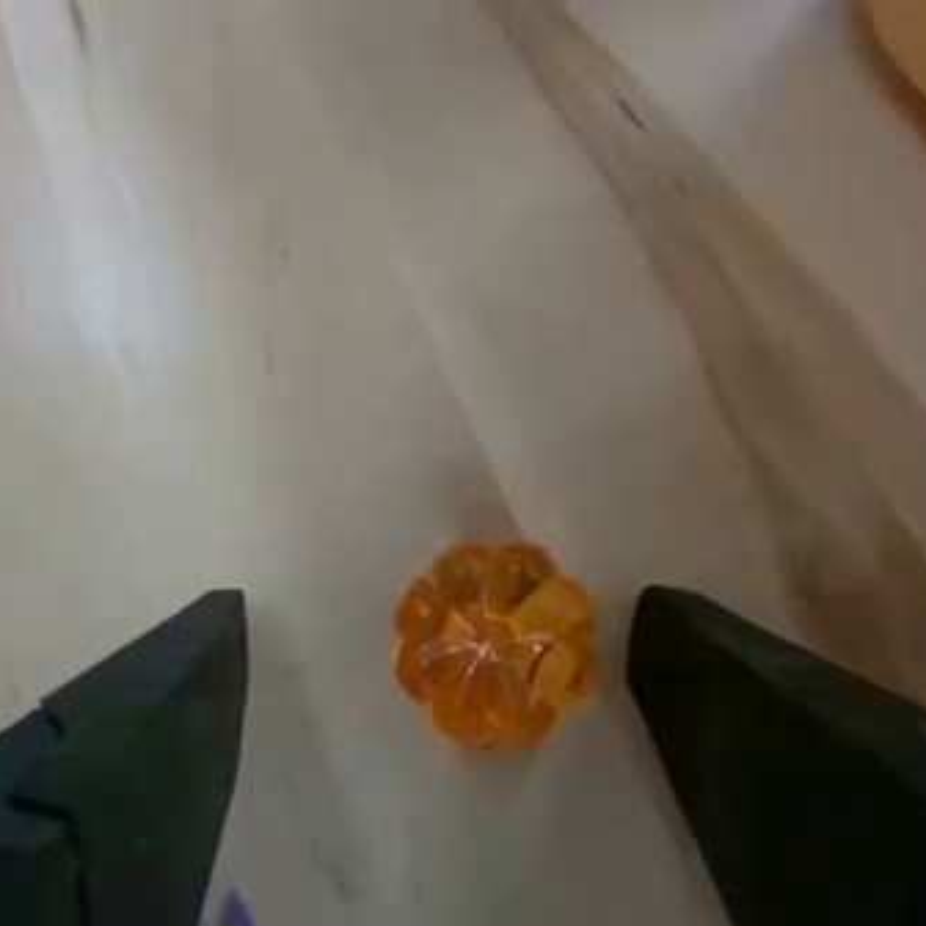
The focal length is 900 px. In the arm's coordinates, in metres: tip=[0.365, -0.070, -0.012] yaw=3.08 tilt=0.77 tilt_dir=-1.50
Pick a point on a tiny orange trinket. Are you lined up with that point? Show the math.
Tiny orange trinket: at (494, 618)
Spot straight below the gripper: (467, 641)
Gap right in the picture ≈ 0.004 m
Gap up in the picture ≈ 0.001 m
Picture right, in the arm's axes = (cos(yaw), sin(yaw)) = (cos(3.08), sin(3.08)) = (-0.998, 0.062)
Picture up, in the arm's axes = (-sin(yaw), cos(yaw)) = (-0.062, -0.998)
Move = gap right · picture right + gap up · picture up = 0.004 · (-0.998, 0.062) + 0.001 · (-0.062, -0.998) = (-0.004, -0.001) m
New position = tip + move = (0.365, -0.070) + (-0.004, -0.001) = (0.361, -0.071) m
Distance to move = √((-0.004)² + (-0.001)²) = 0.004 m
Lined up (within 0.02 m)? 0.004 < 0.02, so yes
